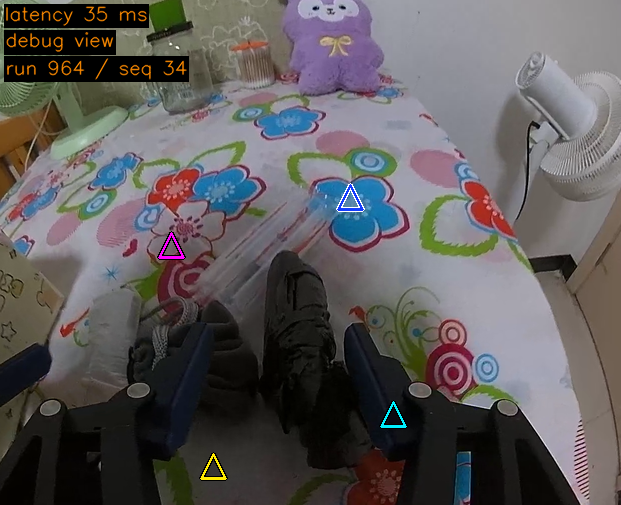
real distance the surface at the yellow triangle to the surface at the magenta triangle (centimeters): 16.1
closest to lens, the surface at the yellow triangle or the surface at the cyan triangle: surface at the cyan triangle
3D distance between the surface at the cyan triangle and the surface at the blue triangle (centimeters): 18.9
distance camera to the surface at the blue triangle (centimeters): 23.9
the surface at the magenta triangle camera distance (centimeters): 21.8
